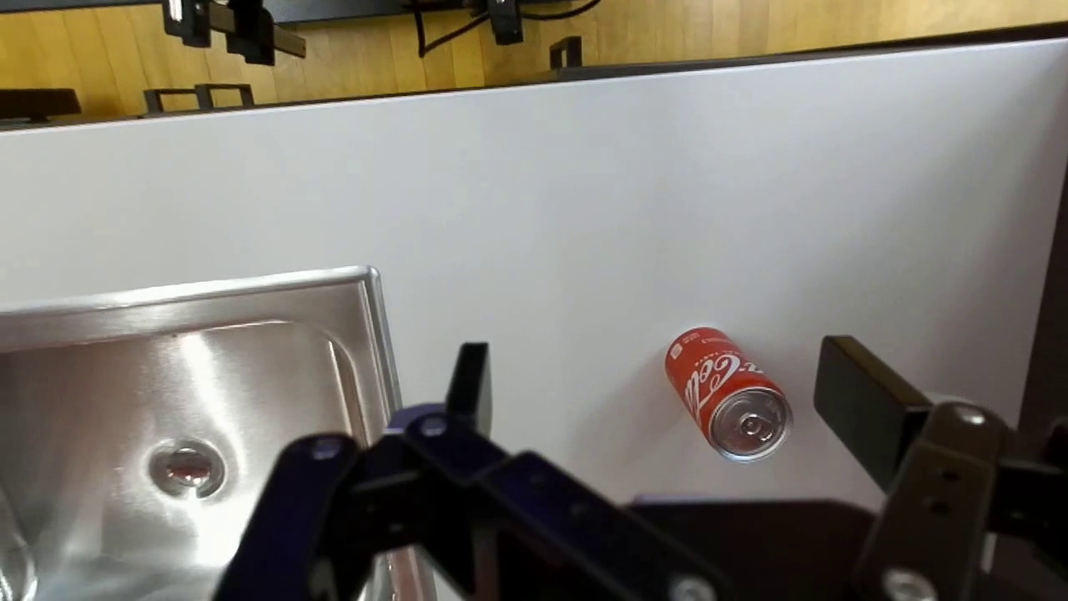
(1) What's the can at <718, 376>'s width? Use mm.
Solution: 55 millimetres
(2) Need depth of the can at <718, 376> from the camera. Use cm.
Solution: 39.9 centimetres
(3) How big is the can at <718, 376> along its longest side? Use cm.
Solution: 10.8 centimetres
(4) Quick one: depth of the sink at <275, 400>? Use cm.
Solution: 46.6 centimetres
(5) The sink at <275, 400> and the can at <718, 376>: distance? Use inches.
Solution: 12.9 inches
